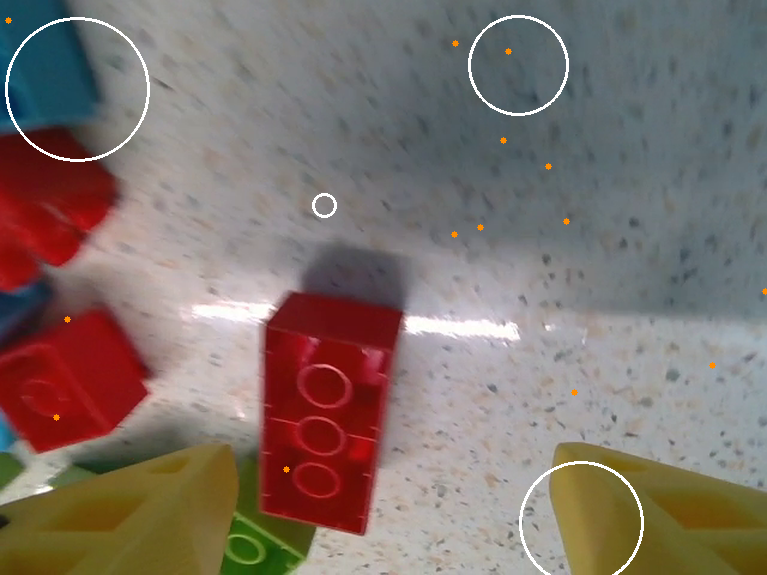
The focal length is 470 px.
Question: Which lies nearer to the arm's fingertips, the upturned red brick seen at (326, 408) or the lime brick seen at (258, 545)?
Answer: the upturned red brick

